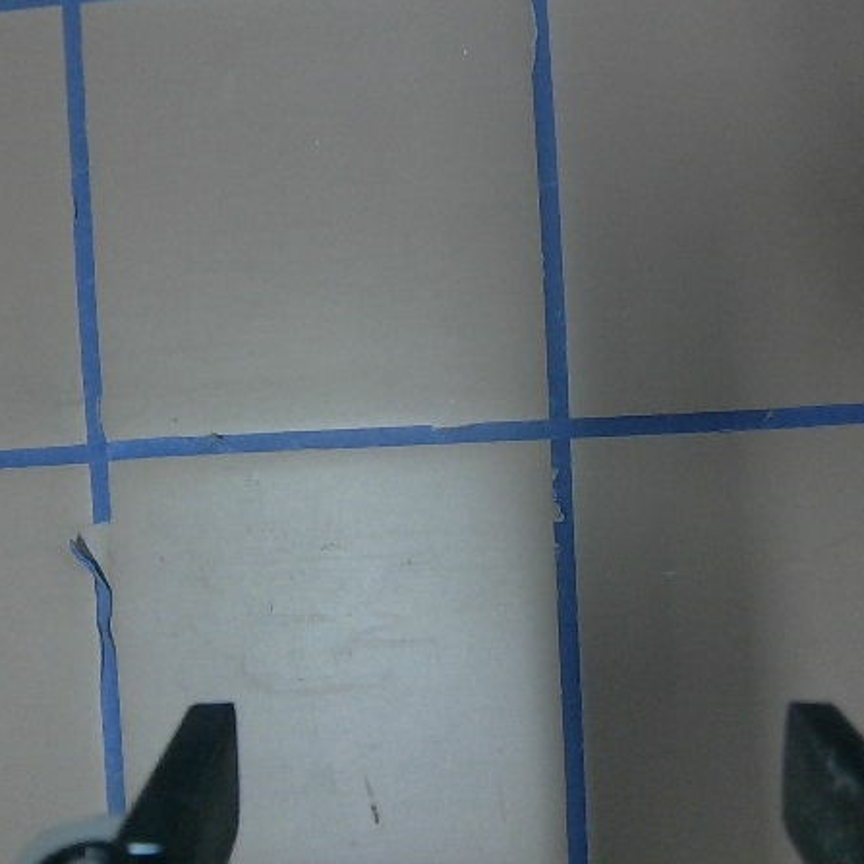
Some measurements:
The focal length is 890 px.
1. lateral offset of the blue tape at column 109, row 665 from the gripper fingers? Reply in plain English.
Just about 18.4 centimetres left.
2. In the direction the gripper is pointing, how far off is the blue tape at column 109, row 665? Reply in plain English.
Approx. 30.2 centimetres.
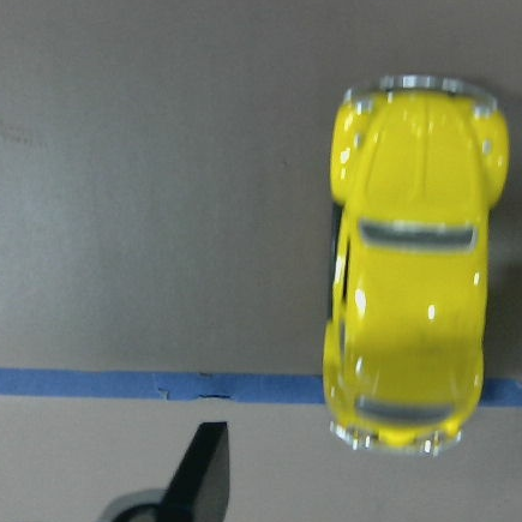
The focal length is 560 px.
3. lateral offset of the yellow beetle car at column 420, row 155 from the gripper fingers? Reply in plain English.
Just about 0.9 centimetres right.
